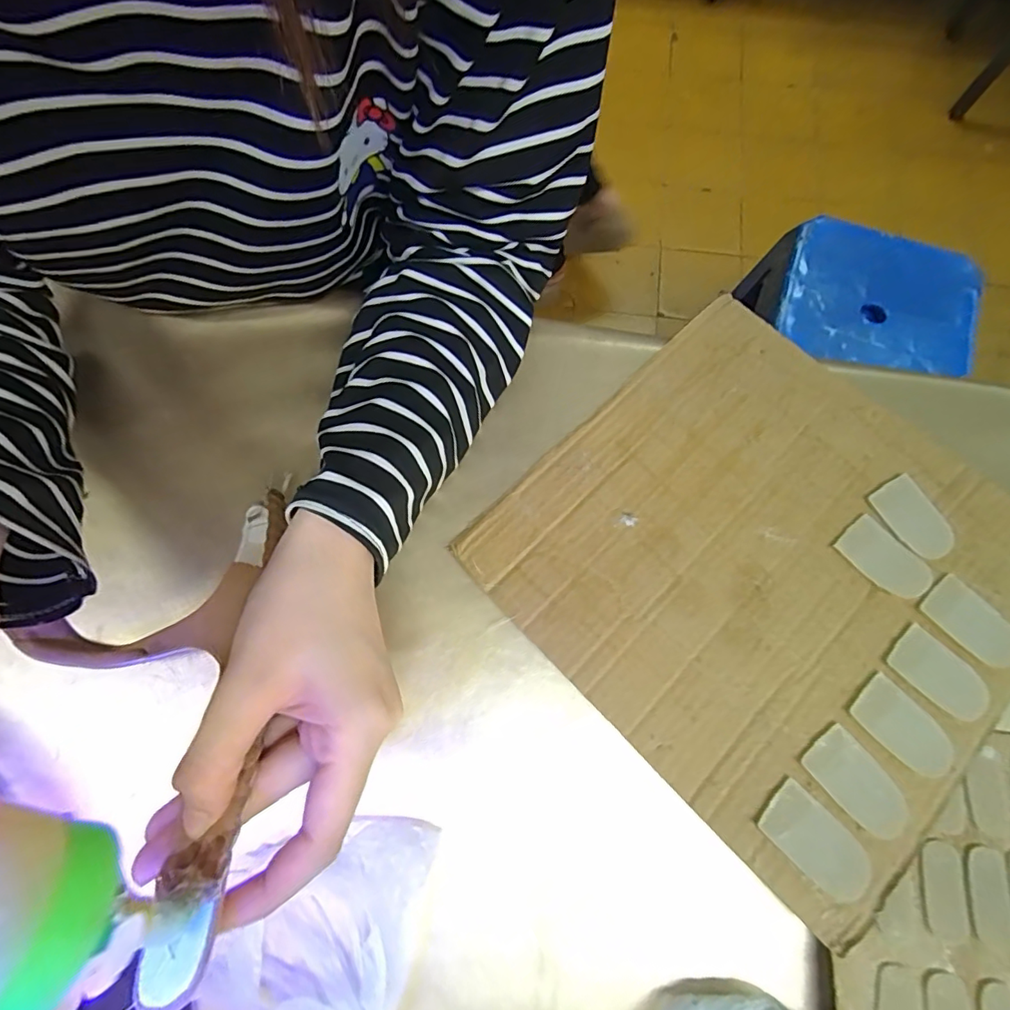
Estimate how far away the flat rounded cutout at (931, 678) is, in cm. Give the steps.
Opposite edges: (897, 640), (986, 710)
Real size ≈ 6.3 cm
Size in the image = √((986 − 897)² + (710 − 640)²) = 113 px
Focal length ≈ 510 px
Distance = focal length × real size / size in the image = 510 × 6.3 / 113 = 28.4 cm
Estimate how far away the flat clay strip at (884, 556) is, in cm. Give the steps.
Opposite edges: (846, 527), (923, 594)
Real size ≈ 6.0 cm
Size in the image = √((923 − 846)² + (594 − 527)²) = 102 px
Distance = focal length × real size / size in the image = 510 × 6.0 / 102 = 30.0 cm
